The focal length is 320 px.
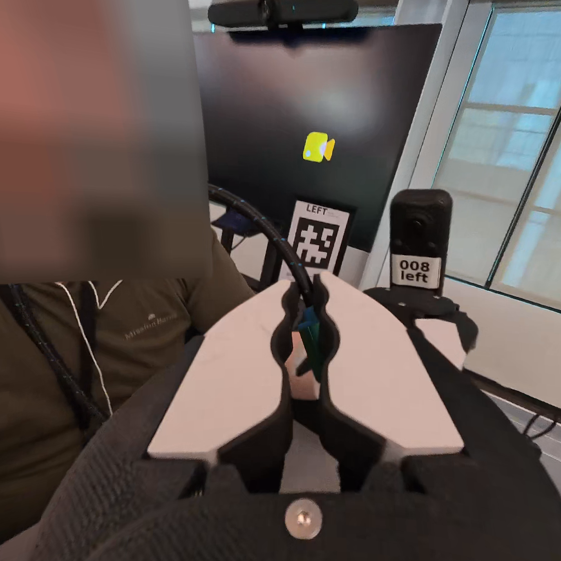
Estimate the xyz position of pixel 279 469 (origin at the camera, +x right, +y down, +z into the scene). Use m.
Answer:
(0.002, 0.235, 0.381)

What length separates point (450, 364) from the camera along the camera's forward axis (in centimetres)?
7.9

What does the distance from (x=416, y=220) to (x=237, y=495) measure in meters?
0.228

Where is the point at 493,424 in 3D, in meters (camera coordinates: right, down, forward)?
(0.047, 0.032, 0.063)

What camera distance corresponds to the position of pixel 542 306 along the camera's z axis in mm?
2253

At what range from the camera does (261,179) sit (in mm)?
1838

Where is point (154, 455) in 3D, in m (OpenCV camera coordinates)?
(-0.025, 0.035, 0.064)

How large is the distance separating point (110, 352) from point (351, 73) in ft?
5.274

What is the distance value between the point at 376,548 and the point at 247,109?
6.768ft

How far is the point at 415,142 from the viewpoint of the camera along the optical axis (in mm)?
2594

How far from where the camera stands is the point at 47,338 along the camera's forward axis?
36.3 cm

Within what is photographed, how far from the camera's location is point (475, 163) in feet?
8.324

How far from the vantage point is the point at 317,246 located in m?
1.013

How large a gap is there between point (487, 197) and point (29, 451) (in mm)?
3049

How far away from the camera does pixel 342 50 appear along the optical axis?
4.960 feet

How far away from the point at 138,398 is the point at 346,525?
0.055 meters

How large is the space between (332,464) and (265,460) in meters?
0.405

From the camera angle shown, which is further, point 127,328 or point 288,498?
point 127,328

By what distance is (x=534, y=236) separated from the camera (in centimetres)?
231.6

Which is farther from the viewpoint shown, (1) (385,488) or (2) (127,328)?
(2) (127,328)
